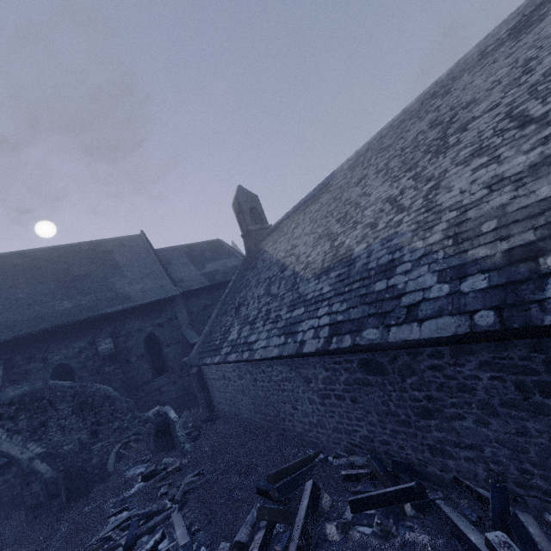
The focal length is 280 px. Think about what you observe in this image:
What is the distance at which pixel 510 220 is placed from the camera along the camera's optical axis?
157 inches

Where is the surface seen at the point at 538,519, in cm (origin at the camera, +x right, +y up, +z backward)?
(342, -317, -358)

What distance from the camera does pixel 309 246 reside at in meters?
10.1

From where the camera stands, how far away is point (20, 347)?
13.3 m

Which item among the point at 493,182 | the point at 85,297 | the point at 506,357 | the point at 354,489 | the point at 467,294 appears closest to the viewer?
the point at 506,357

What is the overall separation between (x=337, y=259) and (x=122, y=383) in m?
12.8

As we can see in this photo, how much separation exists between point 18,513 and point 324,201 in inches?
651

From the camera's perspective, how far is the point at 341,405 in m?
6.23

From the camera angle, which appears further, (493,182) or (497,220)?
(493,182)

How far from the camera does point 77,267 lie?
17594 mm

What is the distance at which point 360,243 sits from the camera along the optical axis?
23.5 ft

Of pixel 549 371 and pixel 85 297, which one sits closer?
pixel 549 371

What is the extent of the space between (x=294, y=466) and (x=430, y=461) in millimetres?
3149

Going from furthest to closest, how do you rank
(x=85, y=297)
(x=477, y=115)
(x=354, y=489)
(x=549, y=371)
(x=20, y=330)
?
(x=85, y=297) → (x=20, y=330) → (x=477, y=115) → (x=354, y=489) → (x=549, y=371)

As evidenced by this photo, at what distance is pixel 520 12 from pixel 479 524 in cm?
1110

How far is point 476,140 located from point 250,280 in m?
11.0

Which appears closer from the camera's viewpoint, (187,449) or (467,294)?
(467,294)

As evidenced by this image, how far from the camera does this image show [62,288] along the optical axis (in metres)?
16.0

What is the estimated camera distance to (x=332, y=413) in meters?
6.55

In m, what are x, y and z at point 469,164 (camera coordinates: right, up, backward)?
(3.78, 2.17, -5.36)

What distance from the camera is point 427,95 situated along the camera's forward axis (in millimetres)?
9008

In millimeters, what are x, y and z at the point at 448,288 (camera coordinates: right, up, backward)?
(2656, -204, -4219)

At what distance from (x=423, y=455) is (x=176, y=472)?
7734mm
